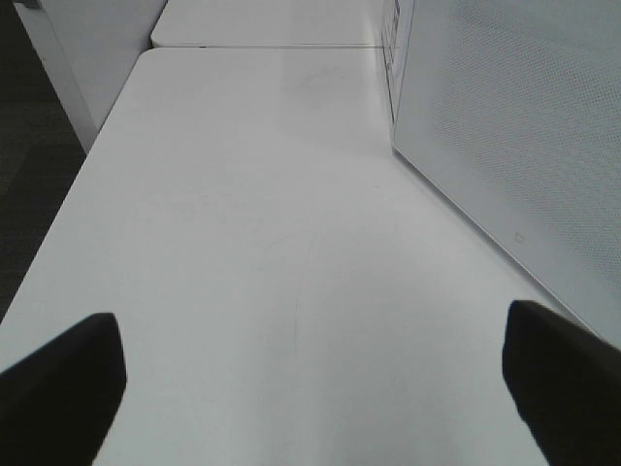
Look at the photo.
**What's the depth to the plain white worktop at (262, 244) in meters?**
0.464m.

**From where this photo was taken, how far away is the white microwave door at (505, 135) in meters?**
0.388m.

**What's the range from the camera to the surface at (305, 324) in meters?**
0.404m.

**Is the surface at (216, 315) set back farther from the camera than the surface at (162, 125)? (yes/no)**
No.

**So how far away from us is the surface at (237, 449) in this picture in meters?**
0.339m.

